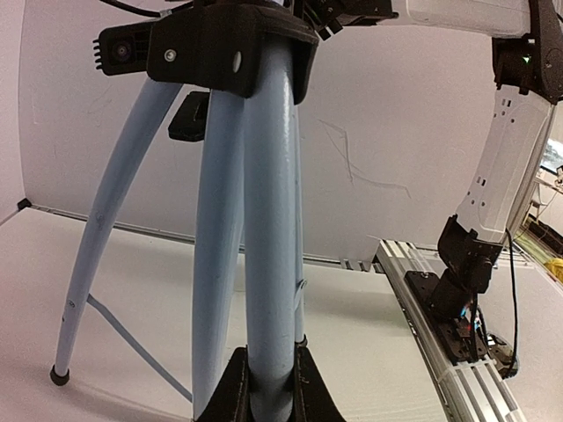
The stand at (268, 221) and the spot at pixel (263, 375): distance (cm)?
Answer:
approx 4.2 cm
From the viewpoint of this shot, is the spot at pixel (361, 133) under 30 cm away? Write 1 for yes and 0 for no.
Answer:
0
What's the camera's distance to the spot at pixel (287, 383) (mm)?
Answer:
It's about 71 mm away.
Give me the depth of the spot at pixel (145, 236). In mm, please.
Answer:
I'd estimate 472 mm.
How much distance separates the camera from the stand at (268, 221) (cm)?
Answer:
About 7.2 cm.
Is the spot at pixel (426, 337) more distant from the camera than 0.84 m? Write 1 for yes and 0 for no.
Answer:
0
